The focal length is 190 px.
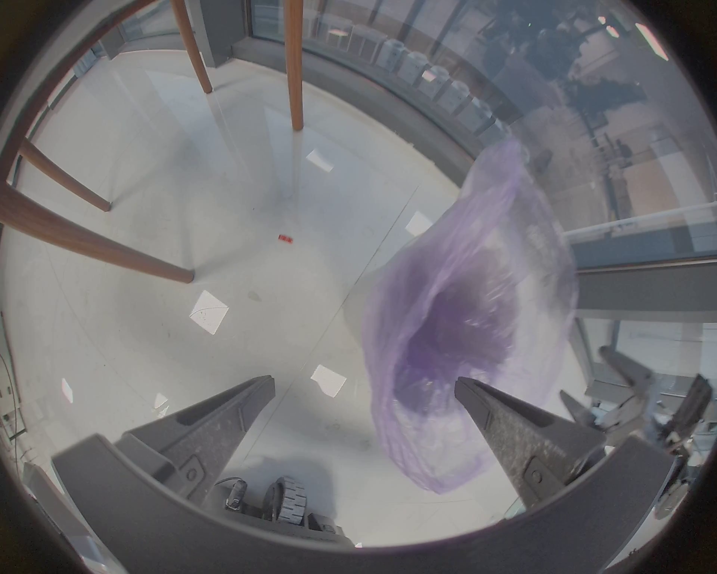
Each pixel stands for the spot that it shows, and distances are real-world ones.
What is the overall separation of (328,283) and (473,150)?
53.9cm

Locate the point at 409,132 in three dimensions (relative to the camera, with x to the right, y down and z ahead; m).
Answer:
(0.134, -0.401, 0.415)

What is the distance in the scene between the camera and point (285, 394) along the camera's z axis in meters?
0.372

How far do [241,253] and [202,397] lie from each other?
332 mm

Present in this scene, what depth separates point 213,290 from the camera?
1.115 ft

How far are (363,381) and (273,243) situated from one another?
0.354 m

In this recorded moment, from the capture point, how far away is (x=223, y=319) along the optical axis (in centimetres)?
34.4

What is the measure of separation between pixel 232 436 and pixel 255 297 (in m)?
0.341

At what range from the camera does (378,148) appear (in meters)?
0.427

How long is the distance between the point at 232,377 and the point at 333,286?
11.60 inches

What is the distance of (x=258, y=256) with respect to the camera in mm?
363

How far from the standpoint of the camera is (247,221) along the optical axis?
14.06 inches

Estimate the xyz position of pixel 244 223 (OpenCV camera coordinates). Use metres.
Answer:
(-0.233, -0.131, 0.356)

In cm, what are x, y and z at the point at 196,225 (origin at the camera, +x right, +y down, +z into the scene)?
(-34.3, -13.0, 32.9)

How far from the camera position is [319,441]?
38.6 centimetres

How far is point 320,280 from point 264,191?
22.8 centimetres

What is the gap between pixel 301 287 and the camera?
38.4 centimetres

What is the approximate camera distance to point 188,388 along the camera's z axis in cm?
31.6
